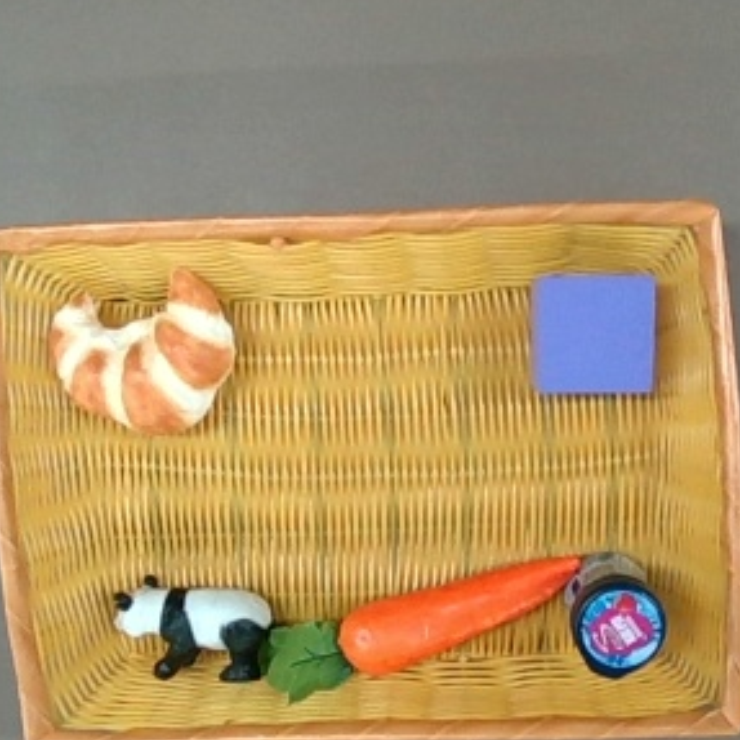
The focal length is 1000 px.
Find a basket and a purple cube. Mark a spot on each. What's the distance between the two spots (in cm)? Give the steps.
Basket: pixel (382, 452), depth ≈ 58.4 cm
Purple cube: pixel (594, 318), depth ≈ 51.4 cm
Difference across the image ≈ 13.5 cm
Depth difference = 58.4 - 51.4 = 7.0 cm
Straight-line distance = √(difference across the image² + depth difference²) = √(13.5² + 7.0²) = 15.2 cm
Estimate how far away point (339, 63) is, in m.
0.571
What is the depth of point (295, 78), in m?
0.572
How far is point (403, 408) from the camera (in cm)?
58.2
